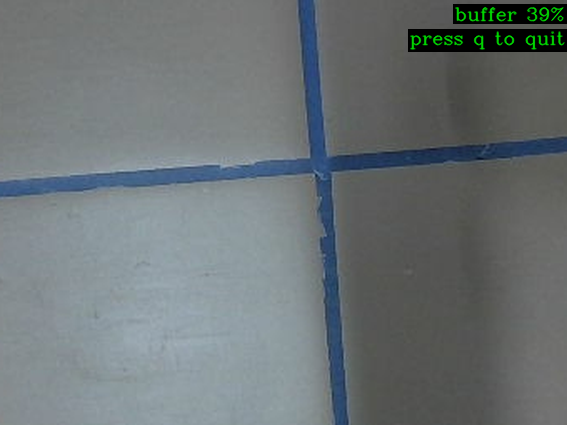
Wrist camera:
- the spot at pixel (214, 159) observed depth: 48.9 centimeters
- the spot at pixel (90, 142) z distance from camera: 48.9 centimeters
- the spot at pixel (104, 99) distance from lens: 48.5 centimeters
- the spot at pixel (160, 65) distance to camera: 48.0 centimeters
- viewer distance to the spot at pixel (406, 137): 48.4 centimeters
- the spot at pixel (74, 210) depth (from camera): 49.6 centimeters
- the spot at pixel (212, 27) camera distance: 47.6 centimeters
